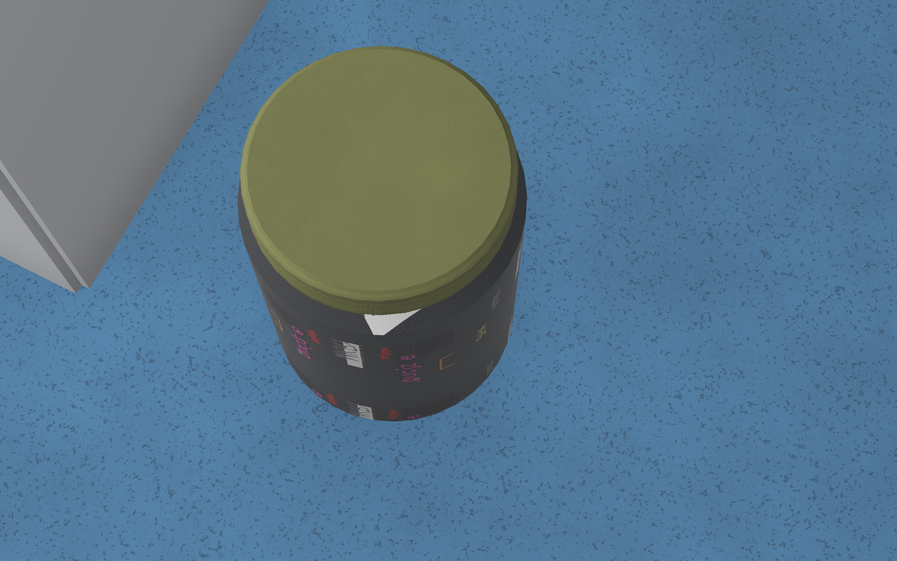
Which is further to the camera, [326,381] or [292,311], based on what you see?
[326,381]

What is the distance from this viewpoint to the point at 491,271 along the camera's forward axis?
38.2cm

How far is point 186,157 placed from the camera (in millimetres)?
501

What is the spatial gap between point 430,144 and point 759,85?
0.179 meters

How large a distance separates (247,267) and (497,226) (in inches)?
5.65

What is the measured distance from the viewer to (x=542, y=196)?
496 millimetres

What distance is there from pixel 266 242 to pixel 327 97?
0.140 ft

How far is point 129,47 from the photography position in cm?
43.2

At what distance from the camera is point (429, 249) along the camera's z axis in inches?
14.39

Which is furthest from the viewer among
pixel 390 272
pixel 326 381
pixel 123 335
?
pixel 123 335

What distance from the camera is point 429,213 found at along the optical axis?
36.9 centimetres

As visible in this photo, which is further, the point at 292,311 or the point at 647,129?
the point at 647,129

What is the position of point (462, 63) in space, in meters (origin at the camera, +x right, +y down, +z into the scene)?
(0.005, -0.076, 0.513)

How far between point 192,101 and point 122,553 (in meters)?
0.152

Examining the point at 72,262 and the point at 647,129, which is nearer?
the point at 72,262

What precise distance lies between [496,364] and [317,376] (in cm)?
6.2

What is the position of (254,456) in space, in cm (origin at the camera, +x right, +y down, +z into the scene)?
(-6.2, 5.6, 46.6)

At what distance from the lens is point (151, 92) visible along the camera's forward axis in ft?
1.512

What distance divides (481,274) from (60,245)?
0.144m

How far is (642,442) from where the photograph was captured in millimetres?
467

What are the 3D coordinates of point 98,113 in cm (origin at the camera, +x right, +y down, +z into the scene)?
(-10.3, -4.9, 43.2)

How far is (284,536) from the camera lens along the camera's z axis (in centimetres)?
45.7

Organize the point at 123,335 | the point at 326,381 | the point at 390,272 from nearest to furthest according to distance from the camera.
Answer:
the point at 390,272, the point at 326,381, the point at 123,335
